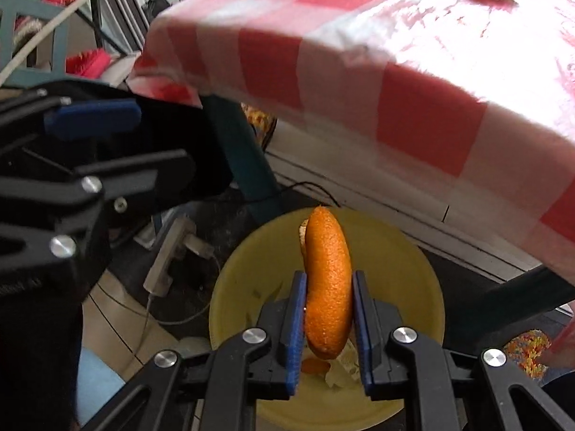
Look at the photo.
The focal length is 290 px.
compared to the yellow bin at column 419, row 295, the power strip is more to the left in this shot.
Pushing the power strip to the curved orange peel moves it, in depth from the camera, closer
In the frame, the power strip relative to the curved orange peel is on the left.
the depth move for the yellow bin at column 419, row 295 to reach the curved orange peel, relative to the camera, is closer
